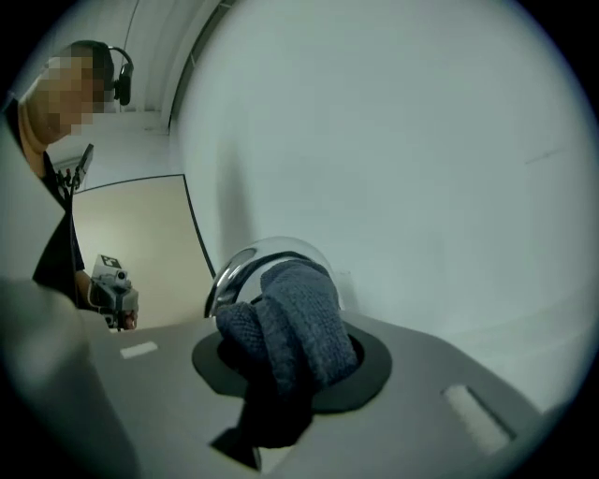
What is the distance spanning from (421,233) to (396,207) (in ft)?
0.155

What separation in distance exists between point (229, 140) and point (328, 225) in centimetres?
42.8

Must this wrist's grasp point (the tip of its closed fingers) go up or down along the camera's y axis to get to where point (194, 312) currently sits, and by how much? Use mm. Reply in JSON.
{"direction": "down", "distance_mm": 365}

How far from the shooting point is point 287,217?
29.2 centimetres

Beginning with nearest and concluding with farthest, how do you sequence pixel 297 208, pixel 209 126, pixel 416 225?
1. pixel 416 225
2. pixel 297 208
3. pixel 209 126

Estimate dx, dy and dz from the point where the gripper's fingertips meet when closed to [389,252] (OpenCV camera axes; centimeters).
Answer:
(13.9, -3.1, 6.9)

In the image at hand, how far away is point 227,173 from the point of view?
1.407 ft

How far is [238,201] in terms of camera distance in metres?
0.415

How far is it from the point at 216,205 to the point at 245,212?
0.246m

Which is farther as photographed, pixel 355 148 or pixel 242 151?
pixel 242 151

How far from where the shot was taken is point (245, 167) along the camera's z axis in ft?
1.162

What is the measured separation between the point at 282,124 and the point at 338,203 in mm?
203

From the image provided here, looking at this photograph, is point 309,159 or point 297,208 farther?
point 297,208

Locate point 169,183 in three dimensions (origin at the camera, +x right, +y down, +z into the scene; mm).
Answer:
(-932, -389, 801)

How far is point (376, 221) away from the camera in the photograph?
0.181 metres

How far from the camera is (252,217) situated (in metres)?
0.380

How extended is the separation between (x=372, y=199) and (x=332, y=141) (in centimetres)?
10.9

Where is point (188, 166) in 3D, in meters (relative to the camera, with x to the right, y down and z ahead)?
(-0.765, -0.495, 0.803)

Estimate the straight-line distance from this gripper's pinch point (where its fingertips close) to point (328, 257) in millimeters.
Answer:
156

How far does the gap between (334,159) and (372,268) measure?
17.8 cm

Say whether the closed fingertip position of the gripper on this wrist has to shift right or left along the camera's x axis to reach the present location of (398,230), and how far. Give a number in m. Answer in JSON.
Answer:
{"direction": "right", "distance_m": 0.144}

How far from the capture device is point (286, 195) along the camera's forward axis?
0.279 metres

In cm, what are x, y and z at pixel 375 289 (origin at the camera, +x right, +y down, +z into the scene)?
(12.7, 8.5, 19.9)

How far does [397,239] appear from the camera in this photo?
0.547ft

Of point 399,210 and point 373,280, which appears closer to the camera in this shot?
point 399,210

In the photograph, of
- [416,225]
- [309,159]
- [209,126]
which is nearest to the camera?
[416,225]

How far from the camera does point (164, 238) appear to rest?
0.671 meters
